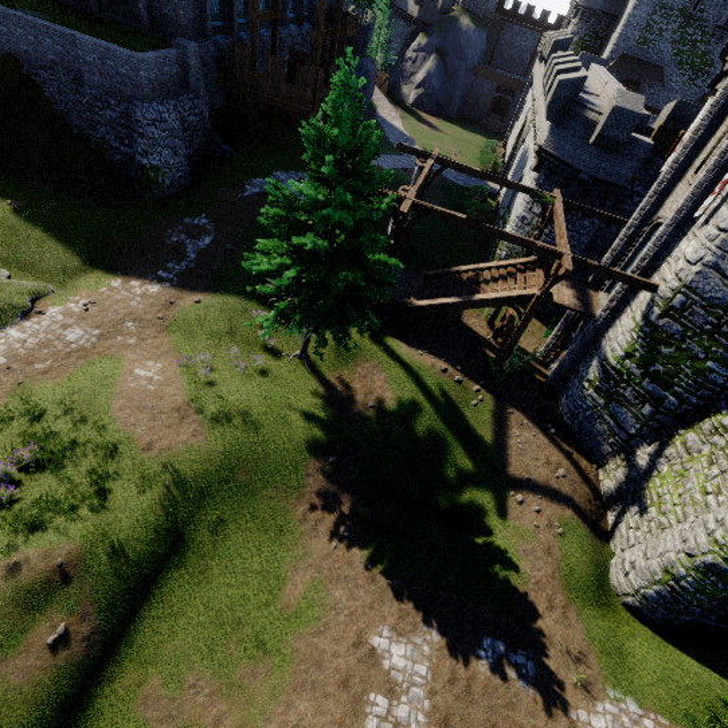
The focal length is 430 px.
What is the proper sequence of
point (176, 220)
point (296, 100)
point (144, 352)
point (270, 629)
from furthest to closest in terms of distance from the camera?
point (296, 100)
point (176, 220)
point (144, 352)
point (270, 629)

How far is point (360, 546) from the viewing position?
14.2m

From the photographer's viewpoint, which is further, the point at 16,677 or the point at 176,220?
the point at 176,220

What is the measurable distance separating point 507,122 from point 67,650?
66320 mm

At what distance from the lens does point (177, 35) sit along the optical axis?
2355 centimetres

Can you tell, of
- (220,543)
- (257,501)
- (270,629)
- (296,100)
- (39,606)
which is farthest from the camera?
(296,100)

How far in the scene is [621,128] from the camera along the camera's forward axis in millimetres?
19278

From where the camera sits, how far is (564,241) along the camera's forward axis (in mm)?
16216

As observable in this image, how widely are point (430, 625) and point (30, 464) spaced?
42.6ft

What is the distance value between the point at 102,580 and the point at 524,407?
16.5m

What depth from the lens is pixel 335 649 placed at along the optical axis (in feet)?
39.4

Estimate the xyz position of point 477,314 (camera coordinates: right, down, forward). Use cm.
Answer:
(680, -295, 2548)

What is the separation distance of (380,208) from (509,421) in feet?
34.6

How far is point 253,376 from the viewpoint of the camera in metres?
17.6

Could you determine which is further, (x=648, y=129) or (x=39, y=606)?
(x=648, y=129)

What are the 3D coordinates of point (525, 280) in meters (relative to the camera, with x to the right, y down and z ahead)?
(7.98, -4.15, 20.92)

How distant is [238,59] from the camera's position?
82.7 feet

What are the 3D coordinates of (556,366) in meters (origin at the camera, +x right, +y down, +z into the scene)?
(9.27, 0.08, 20.42)

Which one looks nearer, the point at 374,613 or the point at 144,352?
the point at 374,613

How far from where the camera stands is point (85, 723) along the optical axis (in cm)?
1002

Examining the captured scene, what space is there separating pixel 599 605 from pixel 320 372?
513 inches

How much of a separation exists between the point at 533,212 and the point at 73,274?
960 inches

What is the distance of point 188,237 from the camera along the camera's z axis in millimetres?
22066
